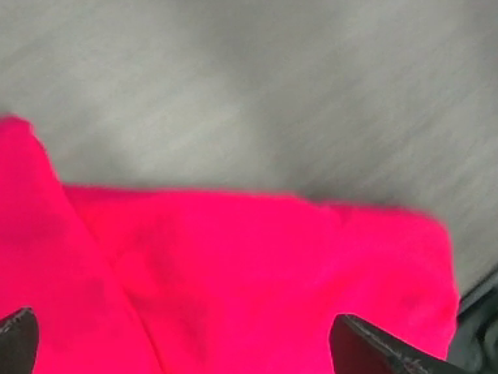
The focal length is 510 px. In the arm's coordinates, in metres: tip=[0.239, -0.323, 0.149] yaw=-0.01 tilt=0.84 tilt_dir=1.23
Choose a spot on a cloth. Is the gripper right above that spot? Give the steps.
Cloth: pixel (188, 306)
Spot straight below the gripper: (115, 276)
Error right in the image: about 0.035 m
Error up in the image: about -0.017 m
Image right, in the arm's axes = (cos(yaw), sin(yaw)) = (cos(-0.01), sin(-0.01)) = (1.000, -0.010)
Image up, in the arm's axes = (-sin(yaw), cos(yaw)) = (0.010, 1.000)
Move = error right * image right + error up * image up = 0.035 * (1.000, -0.010) + (-0.017) * (0.010, 1.000) = (0.035, -0.017) m
Goal = tip + move = (0.239, -0.323) + (0.035, -0.017) = (0.274, -0.340) m
Distance to move = sqrt(0.035^2 + (-0.017)^2) = 0.039 m
Lined up (within 0.02 m)? 0.039 >= 0.02, so no
